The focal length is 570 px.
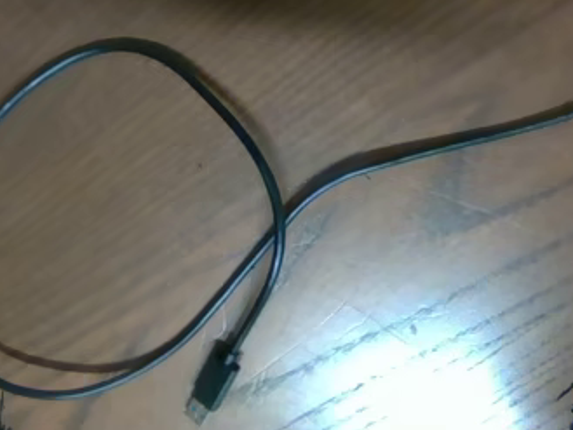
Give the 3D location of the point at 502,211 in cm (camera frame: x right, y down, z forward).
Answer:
(9.6, -0.1, 25.2)

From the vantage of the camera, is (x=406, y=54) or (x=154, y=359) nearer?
(x=406, y=54)

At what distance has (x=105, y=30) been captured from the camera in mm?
261

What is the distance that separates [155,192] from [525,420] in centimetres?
20.5

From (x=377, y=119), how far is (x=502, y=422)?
0.154 metres

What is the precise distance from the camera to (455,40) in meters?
0.245

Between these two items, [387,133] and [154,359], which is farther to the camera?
[154,359]

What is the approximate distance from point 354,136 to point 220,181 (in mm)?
65

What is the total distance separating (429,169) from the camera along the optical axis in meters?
0.253

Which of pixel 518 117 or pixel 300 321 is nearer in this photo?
pixel 518 117

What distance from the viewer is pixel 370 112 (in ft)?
0.830

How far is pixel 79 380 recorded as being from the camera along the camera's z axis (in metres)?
0.285

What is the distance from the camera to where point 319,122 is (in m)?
0.256

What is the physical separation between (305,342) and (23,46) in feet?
0.637

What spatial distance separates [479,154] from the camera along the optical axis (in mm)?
250

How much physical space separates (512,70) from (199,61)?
0.449 feet

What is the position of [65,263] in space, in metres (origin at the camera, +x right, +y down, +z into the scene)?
(-0.110, 0.024, 0.278)

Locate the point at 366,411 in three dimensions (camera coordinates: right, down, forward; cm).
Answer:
(3.9, 9.5, 27.1)

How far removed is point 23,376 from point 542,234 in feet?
0.869

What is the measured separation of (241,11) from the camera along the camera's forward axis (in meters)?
0.253

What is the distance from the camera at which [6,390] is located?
10.61 inches
